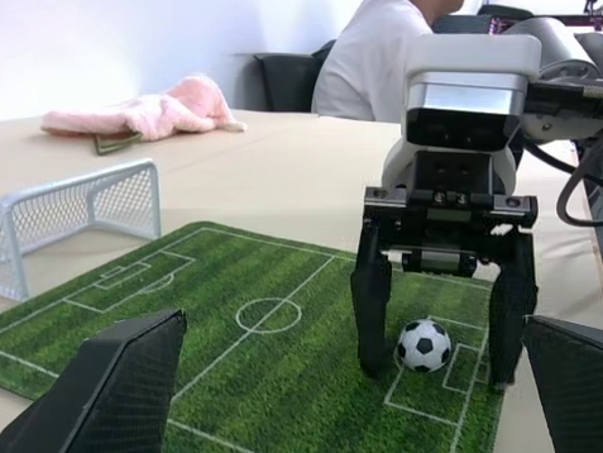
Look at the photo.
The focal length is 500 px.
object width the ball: 2.3 cm.
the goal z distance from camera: 37.6 cm.
